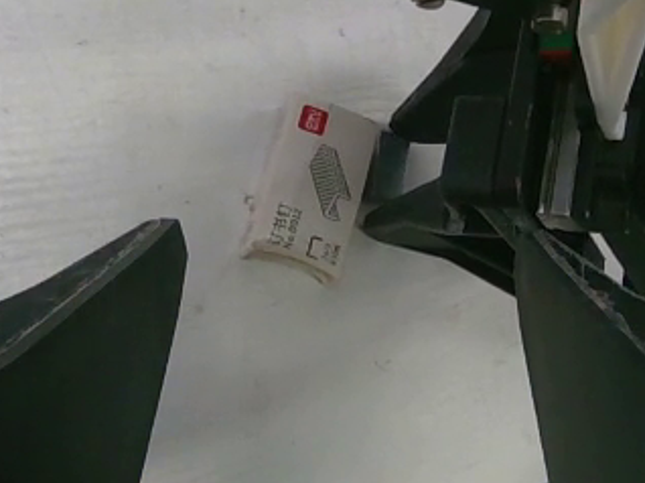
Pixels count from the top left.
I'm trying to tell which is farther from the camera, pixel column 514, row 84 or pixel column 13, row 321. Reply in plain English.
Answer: Comparing how far pixel column 514, row 84 and pixel column 13, row 321 are from the camera, the farther is pixel column 514, row 84.
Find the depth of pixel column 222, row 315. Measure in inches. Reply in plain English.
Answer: The picture puts pixel column 222, row 315 at a depth of 9.7 inches.
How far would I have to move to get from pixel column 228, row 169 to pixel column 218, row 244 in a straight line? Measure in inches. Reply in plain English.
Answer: Straight-line distance, pixel column 228, row 169 to pixel column 218, row 244: 0.9 inches.
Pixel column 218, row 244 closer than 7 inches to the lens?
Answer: no
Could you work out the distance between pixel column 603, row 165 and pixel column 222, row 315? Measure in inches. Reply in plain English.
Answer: In the real scene, pixel column 603, row 165 and pixel column 222, row 315 are separated by 5.2 inches, point to point.
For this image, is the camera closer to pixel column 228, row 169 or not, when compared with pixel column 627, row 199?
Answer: no
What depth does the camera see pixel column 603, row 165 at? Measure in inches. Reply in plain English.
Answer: The z-distance from the camera to pixel column 603, row 165 is 5.9 inches.
